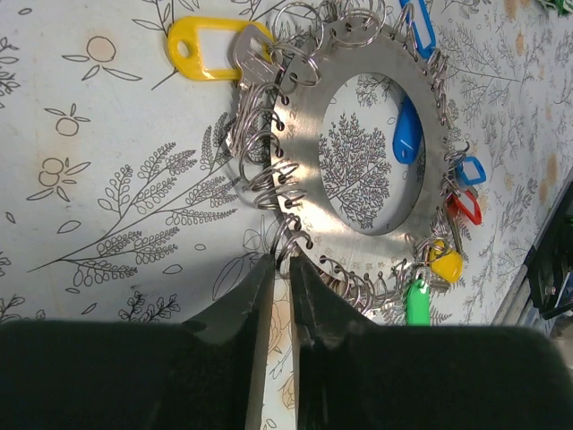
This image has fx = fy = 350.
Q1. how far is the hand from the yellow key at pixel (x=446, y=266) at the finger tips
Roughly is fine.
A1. 152 millimetres

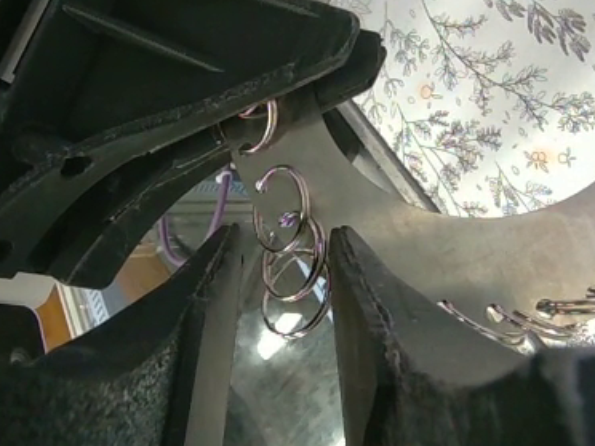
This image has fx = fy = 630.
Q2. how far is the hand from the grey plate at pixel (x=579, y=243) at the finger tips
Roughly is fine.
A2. 67 millimetres

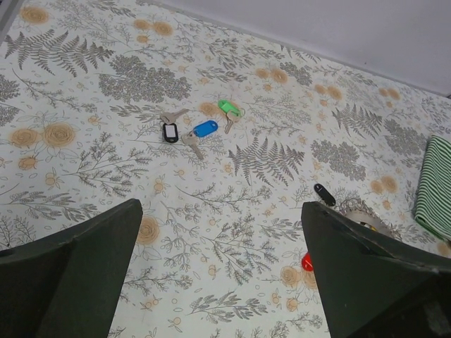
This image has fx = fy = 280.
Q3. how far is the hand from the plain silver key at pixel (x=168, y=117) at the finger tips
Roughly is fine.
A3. 336 millimetres

